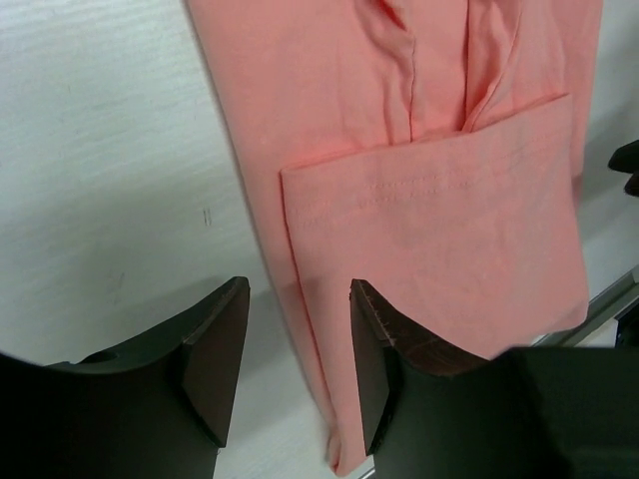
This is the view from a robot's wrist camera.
Of the spot at pixel 358,318 and the spot at pixel 514,111, the one nearer the lens is the spot at pixel 358,318.
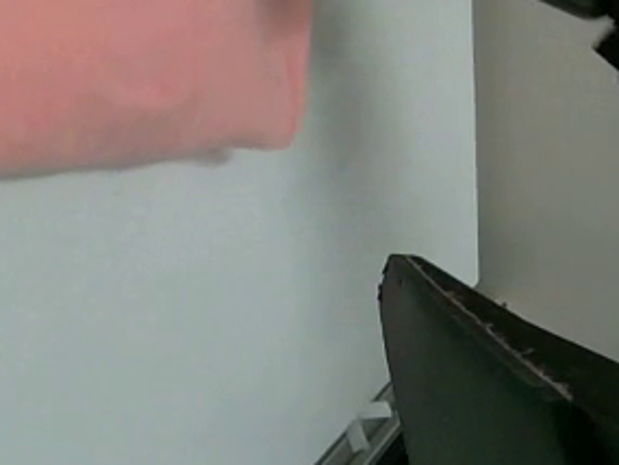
Of the spot at pixel 244,309 and the spot at pixel 90,283, the one nearer the lens is the spot at pixel 90,283.
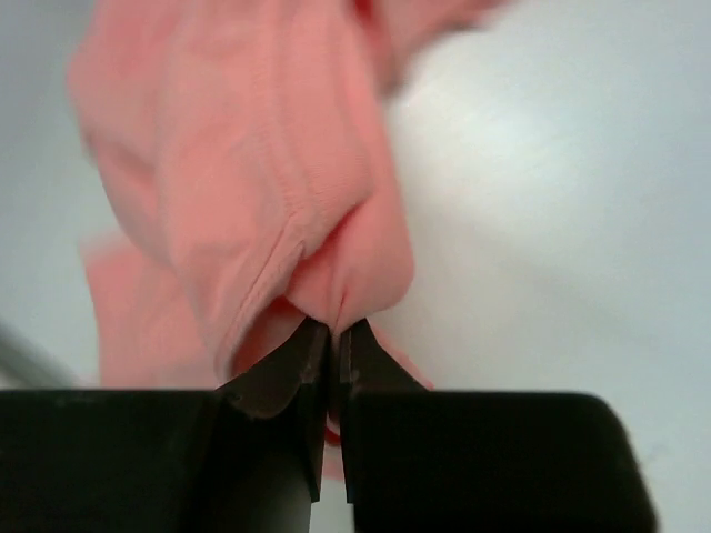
Of the spot at pixel 347,378 and the spot at pixel 666,495, the one nearer the lens is the spot at pixel 347,378.
